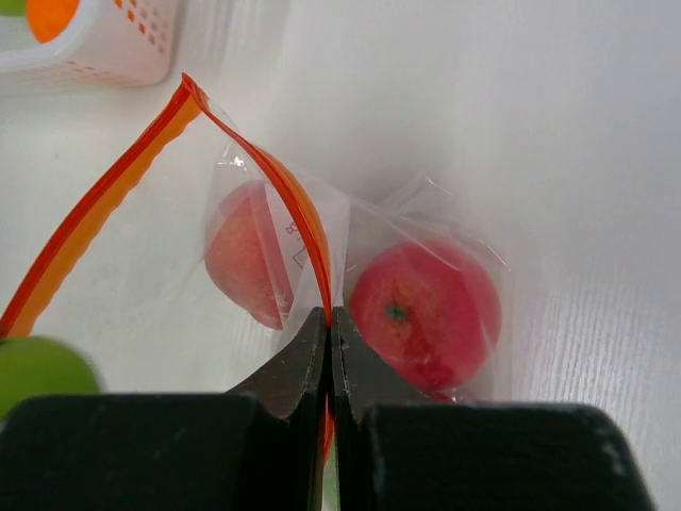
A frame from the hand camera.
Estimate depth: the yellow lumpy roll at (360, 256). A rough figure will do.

yellow lumpy roll not visible

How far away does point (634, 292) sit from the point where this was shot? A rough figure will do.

about 9 inches

